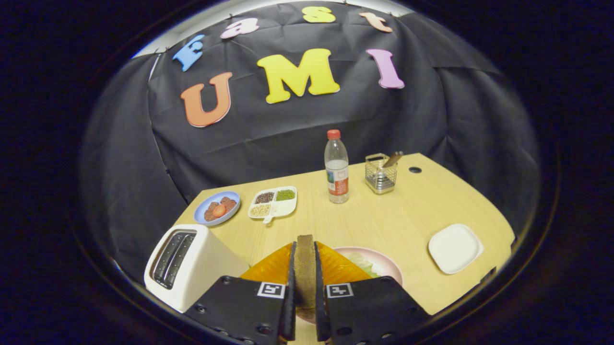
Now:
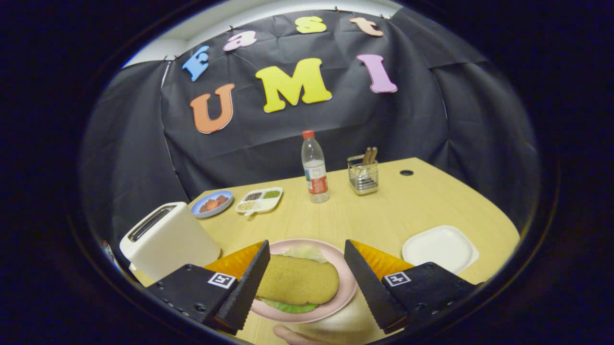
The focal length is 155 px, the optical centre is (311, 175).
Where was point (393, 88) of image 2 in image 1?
[401, 84]
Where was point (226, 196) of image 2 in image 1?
[231, 198]
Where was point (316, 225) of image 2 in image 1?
[345, 229]
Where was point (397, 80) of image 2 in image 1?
[404, 77]
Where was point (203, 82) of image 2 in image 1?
[195, 72]
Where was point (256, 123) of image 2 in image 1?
[257, 115]
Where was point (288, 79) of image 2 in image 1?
[294, 69]
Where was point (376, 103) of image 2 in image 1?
[384, 98]
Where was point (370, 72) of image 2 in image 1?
[378, 67]
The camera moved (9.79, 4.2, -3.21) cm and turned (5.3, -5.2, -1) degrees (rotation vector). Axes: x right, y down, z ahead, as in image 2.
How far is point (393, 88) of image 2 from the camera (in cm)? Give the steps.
Same point in image 1: (401, 84)
Lens distortion: too large to triangulate
Depth ~ 61.0 cm
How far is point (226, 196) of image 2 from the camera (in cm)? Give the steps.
Same point in image 1: (231, 198)
Lens distortion: too large to triangulate
Depth ~ 57.8 cm
